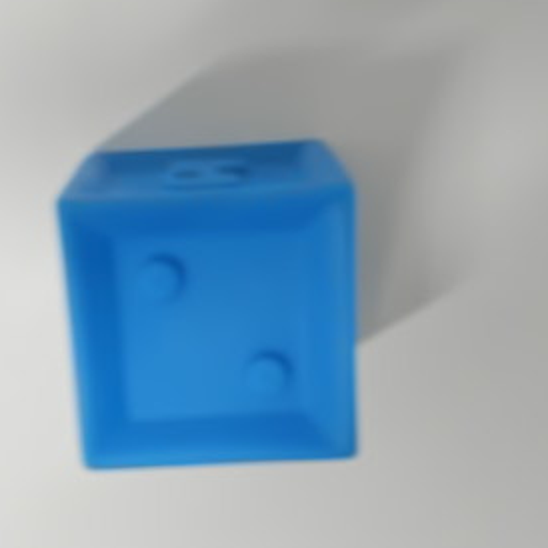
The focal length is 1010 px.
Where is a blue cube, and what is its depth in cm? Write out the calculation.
Pixel: (211, 255)
Opposite edges: (71, 310), (355, 297)
Size in pixels = √((355 - 71)² + (310 - 297)²) = 284 px
Real size ≈ 5.3 cm
Depth = focal length · real size / size in pixels = 1010 · 5.3 / 284 = 18.8 cm
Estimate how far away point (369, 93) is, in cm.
22.8
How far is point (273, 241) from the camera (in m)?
0.186
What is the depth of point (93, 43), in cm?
22.5
